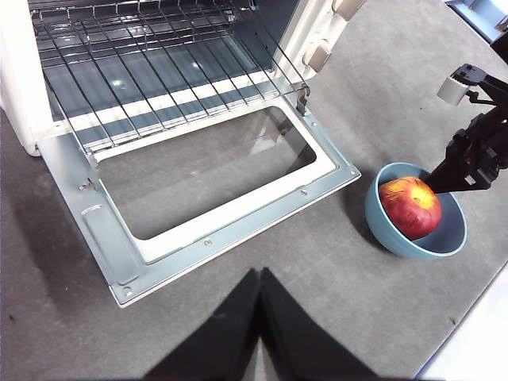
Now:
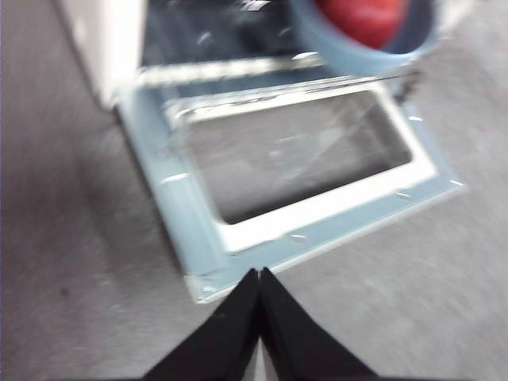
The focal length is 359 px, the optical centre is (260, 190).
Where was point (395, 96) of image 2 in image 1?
[297, 107]
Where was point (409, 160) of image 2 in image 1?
[314, 160]
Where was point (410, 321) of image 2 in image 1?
[329, 297]
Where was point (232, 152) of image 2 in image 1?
[154, 178]
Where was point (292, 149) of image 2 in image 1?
[211, 166]
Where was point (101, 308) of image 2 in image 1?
[45, 326]
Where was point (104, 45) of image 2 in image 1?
[13, 111]
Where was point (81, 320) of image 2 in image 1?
[28, 338]
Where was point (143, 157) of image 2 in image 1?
[65, 195]
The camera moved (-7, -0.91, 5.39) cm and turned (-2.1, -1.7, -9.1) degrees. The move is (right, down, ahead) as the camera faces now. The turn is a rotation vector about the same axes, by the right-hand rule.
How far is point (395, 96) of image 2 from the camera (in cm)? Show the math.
Same point in image 1: (297, 107)
Lens distortion: small
Corrected for the turn = (297, 107) rotated by (2.1, 1.7, 9.1) degrees = (322, 101)
Shift in x = 322 - 395 = -73 px
Pixels from centre = 322 - 260 = 62 px
Depth = (focal length * move right - pixels from centre * move ahead) / shift = (359 * (-7) - 62 * 5.39) / (-73) = (-2513 - 334.18) / (-73) = -2847.18 / (-73) = 39.0 cm
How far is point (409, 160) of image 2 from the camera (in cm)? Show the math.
Same point in image 1: (314, 160)
Lens distortion: small
Corrected for the turn = (314, 160) rotated by (2.1, 1.7, 9.1) degrees = (330, 156)
Shift in x = 330 - 409 = -79 px
Pixels from centre = 330 - 260 = 70 px
Depth = (focal length * move right - pixels from centre * move ahead) / shift = (359 * (-7) - 70 * 5.39) / (-79) = (-2513 - 377.3) / (-79) = -2890.3 / (-79) = 36.6 cm
